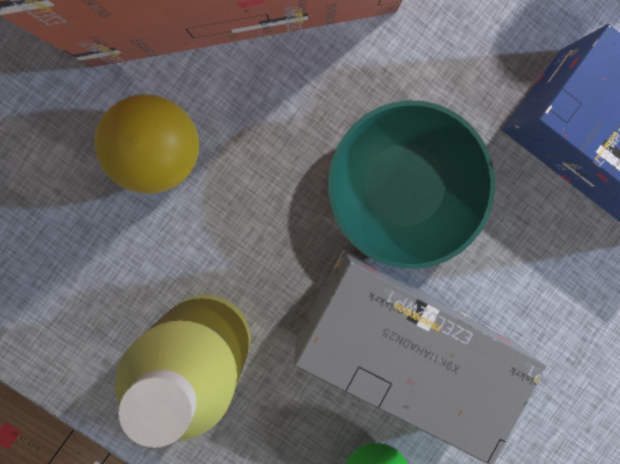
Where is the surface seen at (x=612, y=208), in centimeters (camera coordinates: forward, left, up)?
(43.5, -19.1, 1.5)

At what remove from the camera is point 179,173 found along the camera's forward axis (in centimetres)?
41.1

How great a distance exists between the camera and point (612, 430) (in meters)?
0.462

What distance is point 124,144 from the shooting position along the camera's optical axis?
39.4 centimetres

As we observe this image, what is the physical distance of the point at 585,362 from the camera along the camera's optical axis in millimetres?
459

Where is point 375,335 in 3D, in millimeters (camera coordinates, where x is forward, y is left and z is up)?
(379, -35, -55)

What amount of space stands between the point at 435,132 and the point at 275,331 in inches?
6.30

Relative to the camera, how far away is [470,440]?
382 mm

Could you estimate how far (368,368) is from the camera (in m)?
0.380

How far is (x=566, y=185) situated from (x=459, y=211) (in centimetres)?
7.7

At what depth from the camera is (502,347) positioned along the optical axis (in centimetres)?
37.9

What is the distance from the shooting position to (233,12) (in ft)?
1.236
